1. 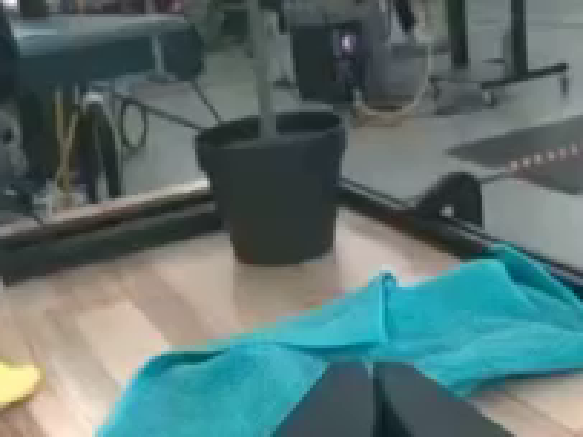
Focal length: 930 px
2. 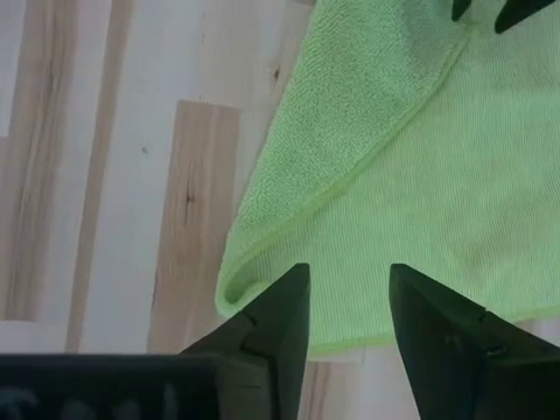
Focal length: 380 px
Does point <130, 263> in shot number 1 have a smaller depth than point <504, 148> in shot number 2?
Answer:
No.
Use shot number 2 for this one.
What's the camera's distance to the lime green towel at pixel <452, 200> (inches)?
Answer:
9.7
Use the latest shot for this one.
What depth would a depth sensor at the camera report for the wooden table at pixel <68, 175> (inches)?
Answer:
8.9
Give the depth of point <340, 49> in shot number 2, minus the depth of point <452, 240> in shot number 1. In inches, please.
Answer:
-18.1
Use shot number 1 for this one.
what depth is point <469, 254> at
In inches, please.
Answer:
26.8
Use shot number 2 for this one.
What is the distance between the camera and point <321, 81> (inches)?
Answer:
9.5
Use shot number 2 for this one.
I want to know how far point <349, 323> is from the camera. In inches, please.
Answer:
9.4
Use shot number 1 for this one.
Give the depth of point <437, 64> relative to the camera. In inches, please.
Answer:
207.6
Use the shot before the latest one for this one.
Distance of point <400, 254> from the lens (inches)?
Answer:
28.1
